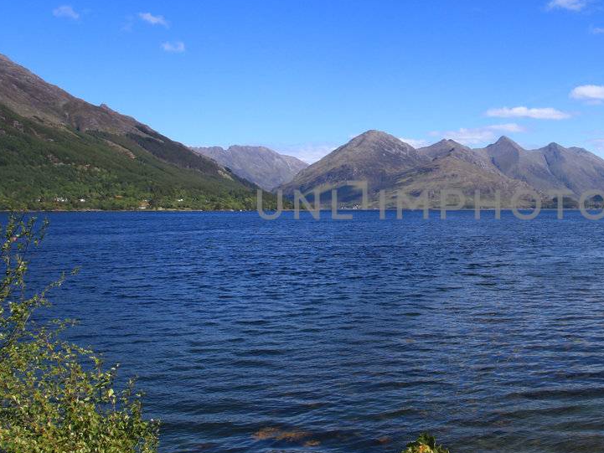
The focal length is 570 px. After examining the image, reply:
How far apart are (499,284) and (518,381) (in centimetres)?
4008

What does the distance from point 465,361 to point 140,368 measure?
70.2 ft

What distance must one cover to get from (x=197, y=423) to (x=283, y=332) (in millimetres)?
19921

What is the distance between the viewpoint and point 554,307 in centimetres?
5317

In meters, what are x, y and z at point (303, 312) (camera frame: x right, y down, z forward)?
(0.78, 8.59, 59.15)

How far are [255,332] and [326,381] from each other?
15952mm

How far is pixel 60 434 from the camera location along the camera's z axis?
12.6 meters

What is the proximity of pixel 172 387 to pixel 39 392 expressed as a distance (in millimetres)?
24446

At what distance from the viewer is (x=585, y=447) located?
23177 mm

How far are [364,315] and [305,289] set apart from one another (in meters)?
19.6

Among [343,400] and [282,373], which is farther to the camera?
[282,373]

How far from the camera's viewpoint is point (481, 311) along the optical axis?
176 ft

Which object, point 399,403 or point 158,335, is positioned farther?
point 158,335

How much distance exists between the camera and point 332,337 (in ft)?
157

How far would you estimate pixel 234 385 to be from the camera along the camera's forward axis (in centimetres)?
3710

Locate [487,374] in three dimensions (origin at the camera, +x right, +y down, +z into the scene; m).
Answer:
(11.56, 9.27, 34.25)

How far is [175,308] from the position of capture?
210ft

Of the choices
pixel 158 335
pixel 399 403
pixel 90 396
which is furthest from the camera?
pixel 158 335

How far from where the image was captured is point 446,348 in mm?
41312

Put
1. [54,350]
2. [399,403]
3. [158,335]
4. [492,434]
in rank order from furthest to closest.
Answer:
[158,335]
[399,403]
[492,434]
[54,350]

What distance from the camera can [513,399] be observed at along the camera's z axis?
1163 inches

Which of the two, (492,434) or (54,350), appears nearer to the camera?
(54,350)

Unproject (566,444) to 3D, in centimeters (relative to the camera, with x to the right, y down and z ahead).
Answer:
(1166, 972, 2373)
